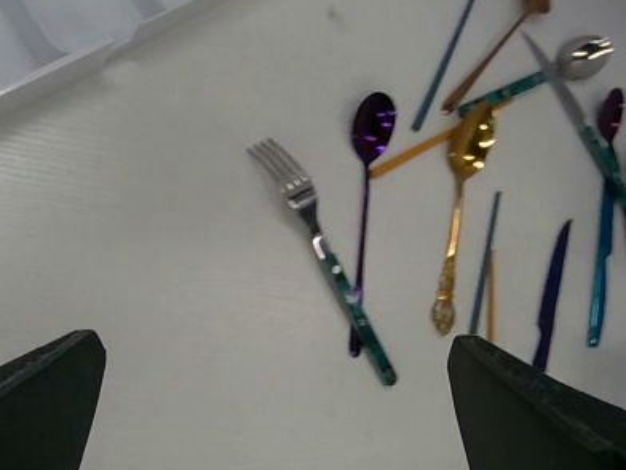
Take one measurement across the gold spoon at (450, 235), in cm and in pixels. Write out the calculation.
Real size ≈ 18.4 cm
Edges: (431, 317), (482, 104)
Size in pixels = √((482 − 431)² + (317 − 104)²) = 219 px
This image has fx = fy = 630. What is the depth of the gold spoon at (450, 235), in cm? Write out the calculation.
Depth = focal length × real size / size in pixels = 630 × 18.4 / 219 = 52.9 cm
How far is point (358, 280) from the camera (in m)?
0.486
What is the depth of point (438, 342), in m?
0.519
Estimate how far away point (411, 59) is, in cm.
53.2
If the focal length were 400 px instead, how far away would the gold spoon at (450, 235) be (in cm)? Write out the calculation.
Depth = focal length × real size / size in pixels = 400 × 18.4 / 219 = 33.6 cm
